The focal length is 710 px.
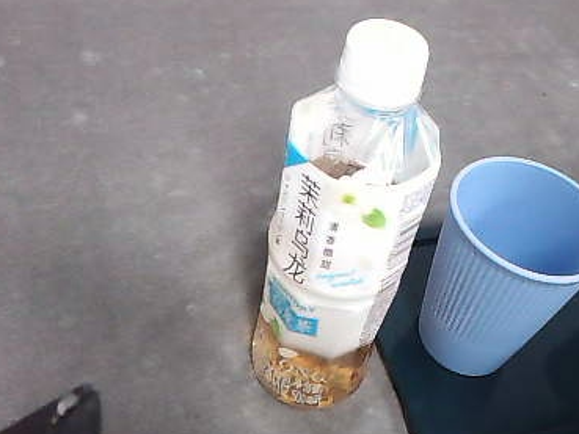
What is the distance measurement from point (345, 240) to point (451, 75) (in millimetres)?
362

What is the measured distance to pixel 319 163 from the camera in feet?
0.86

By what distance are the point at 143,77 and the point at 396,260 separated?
12.13 inches

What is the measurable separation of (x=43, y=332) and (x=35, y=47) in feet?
0.81

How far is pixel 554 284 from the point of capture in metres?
0.31

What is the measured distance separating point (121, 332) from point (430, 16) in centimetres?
42.1

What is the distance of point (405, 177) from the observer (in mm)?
262

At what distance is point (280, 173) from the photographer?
19.34 inches

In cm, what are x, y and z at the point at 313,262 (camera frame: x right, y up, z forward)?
(1.0, -1.9, 29.3)

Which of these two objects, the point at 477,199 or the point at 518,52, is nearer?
the point at 477,199

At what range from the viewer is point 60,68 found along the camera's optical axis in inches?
20.85

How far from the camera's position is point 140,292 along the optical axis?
41.3 centimetres

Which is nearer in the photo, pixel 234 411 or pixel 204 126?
pixel 234 411

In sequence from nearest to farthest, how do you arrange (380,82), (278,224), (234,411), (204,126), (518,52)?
1. (380,82)
2. (278,224)
3. (234,411)
4. (204,126)
5. (518,52)

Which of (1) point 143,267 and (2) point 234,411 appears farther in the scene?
(1) point 143,267

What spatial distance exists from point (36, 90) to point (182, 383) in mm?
249

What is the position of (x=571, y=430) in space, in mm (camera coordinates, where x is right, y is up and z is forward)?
(156, -118, 381)

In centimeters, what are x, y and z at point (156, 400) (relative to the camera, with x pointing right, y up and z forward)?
(-6.8, -9.4, 37.1)

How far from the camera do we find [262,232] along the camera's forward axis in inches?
17.87

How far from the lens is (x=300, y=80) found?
1.843ft

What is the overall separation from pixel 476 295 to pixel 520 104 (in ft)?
0.97

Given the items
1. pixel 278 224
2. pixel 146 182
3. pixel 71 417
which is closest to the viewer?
pixel 71 417

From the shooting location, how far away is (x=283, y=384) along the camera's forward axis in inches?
14.33
